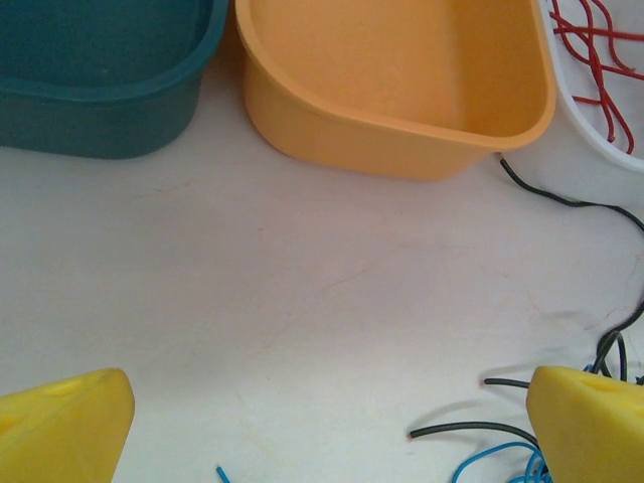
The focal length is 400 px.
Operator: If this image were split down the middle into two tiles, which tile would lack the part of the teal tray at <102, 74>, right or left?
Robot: Right
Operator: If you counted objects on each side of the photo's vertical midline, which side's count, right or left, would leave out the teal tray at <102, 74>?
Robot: Right
